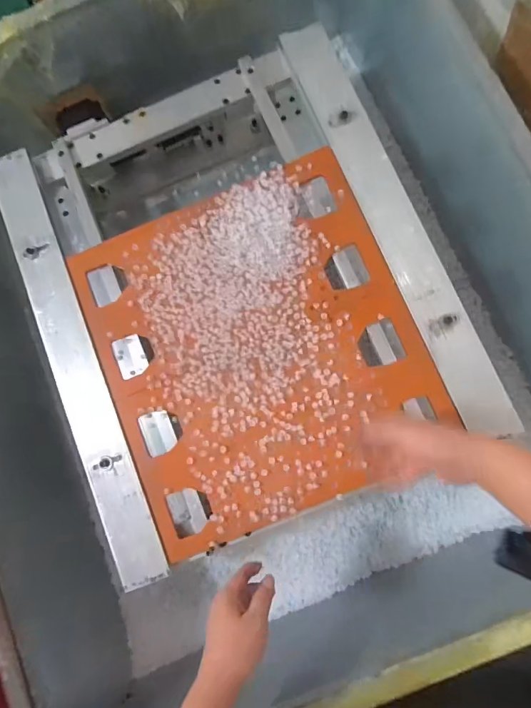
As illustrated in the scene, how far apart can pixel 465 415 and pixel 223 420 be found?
32.7 cm

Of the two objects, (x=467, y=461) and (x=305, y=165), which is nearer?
(x=467, y=461)

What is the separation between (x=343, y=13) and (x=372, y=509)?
35.33 inches

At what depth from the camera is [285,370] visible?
562 millimetres

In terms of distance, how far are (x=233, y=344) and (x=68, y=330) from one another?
248mm

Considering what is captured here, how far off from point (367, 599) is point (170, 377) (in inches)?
16.80

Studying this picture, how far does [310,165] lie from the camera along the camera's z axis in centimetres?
59.6

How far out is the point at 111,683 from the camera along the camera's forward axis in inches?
24.04

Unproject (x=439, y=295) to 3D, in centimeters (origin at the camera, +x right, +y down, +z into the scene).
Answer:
(24.0, -8.0, 55.5)

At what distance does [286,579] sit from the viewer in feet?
2.132

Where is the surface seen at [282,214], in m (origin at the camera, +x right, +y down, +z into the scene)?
(0.024, -0.204, 0.587)

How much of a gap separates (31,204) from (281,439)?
514mm

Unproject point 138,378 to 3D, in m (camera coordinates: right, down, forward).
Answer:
(-0.184, 0.036, 0.583)

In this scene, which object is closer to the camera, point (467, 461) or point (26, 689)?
point (467, 461)

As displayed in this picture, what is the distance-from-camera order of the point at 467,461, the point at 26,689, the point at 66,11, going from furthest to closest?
1. the point at 66,11
2. the point at 26,689
3. the point at 467,461

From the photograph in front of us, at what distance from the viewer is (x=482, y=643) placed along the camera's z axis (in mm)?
418

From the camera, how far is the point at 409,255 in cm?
56.6

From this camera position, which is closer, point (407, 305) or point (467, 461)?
point (467, 461)

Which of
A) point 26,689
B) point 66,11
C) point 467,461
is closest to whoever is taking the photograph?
point 467,461

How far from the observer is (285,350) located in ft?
1.855

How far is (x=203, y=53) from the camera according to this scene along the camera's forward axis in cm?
69.6

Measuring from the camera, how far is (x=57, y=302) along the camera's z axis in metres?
0.602

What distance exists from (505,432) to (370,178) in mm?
398
